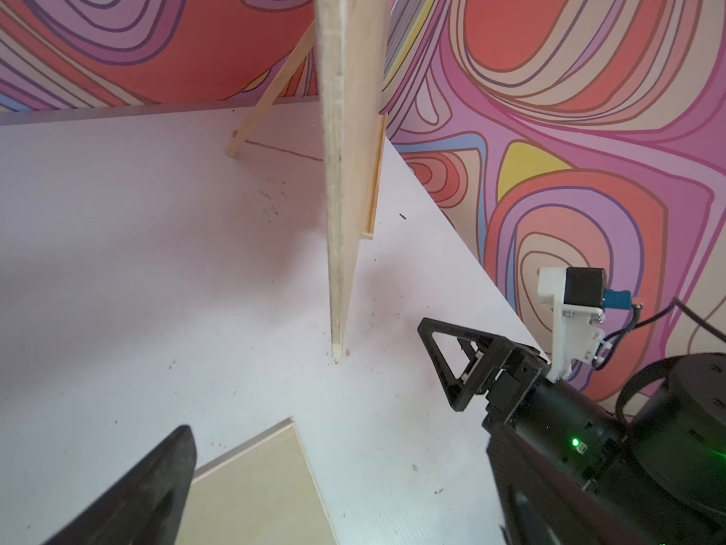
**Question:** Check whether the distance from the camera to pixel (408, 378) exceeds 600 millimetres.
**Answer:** No

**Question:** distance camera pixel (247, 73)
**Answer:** Pixel (247, 73) lies at roughly 479 millimetres from the camera.

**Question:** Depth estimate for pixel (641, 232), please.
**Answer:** Pixel (641, 232) has a depth from the camera of 444 millimetres.

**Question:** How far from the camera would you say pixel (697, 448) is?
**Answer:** Pixel (697, 448) sits 182 millimetres from the camera.

